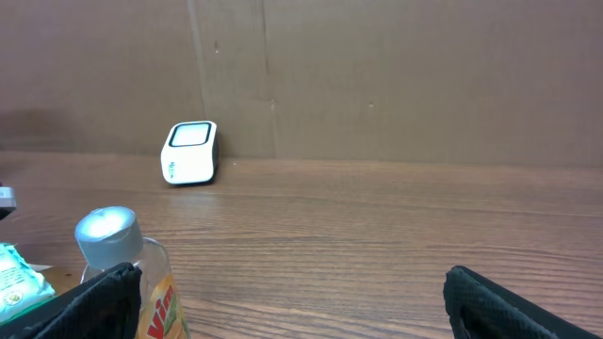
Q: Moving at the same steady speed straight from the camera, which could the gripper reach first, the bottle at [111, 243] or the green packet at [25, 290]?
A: the bottle
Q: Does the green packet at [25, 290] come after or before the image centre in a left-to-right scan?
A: before
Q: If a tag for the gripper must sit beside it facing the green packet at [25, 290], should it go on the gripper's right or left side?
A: left
